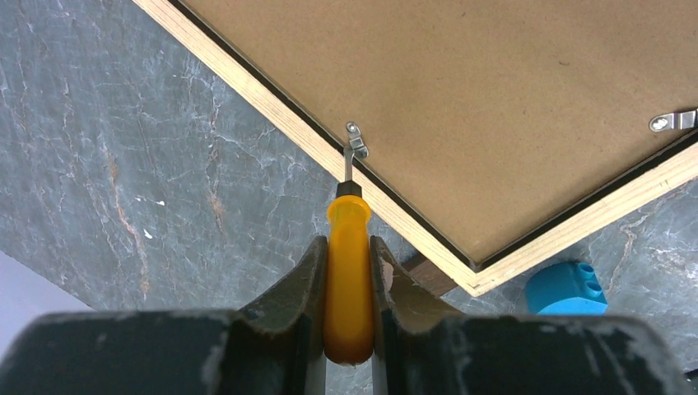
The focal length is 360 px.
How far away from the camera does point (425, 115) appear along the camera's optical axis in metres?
0.193

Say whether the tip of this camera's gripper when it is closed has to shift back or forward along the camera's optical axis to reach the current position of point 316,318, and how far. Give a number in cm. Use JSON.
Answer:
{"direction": "back", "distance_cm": 7.3}

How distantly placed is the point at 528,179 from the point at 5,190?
47.7cm

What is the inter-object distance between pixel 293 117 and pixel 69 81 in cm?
19.3

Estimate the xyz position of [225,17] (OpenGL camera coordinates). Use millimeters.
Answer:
(-73, 102, -199)

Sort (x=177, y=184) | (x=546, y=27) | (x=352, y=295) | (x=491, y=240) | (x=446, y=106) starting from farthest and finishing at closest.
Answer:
(x=177, y=184) → (x=491, y=240) → (x=446, y=106) → (x=546, y=27) → (x=352, y=295)

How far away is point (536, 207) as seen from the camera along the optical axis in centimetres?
19.9

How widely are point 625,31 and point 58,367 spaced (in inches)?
8.02

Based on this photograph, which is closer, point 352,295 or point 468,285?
point 352,295

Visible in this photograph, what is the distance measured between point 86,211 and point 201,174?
0.511 ft

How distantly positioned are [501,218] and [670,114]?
90 mm

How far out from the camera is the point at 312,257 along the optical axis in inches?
4.56

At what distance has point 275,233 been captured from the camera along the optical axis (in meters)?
0.280

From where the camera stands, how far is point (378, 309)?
80 millimetres

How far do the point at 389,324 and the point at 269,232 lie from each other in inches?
9.07

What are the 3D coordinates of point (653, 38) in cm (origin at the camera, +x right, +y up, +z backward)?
(12.6, 6.8, -14.8)

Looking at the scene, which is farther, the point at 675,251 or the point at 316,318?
the point at 675,251

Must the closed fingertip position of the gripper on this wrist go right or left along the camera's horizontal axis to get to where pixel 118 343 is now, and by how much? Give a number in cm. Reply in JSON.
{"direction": "left", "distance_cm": 2.0}

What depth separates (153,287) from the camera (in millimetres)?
367

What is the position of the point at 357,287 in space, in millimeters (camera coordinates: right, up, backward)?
(1, -27, -110)

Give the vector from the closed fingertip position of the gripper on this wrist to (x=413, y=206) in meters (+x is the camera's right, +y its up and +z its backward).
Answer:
(0.039, 0.014, -0.072)

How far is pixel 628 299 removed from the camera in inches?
8.69

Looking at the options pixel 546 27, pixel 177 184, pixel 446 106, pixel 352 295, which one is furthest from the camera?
pixel 177 184

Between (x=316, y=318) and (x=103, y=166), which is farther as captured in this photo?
(x=103, y=166)

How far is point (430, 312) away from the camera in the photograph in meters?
0.074

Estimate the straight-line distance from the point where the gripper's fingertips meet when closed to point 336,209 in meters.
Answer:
0.016

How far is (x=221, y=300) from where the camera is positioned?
13.56 inches
